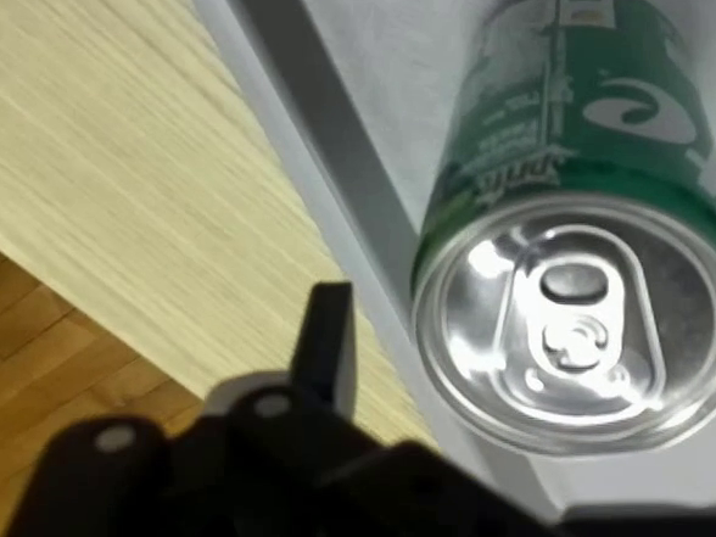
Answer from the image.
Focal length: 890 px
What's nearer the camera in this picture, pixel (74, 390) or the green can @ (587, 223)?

The green can @ (587, 223).

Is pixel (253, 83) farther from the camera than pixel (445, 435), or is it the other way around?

Pixel (445, 435).

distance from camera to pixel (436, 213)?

14.9 cm.

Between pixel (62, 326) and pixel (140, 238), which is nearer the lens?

Pixel (140, 238).

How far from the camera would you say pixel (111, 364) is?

140.5 cm.

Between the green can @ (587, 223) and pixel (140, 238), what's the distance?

18.8 cm.

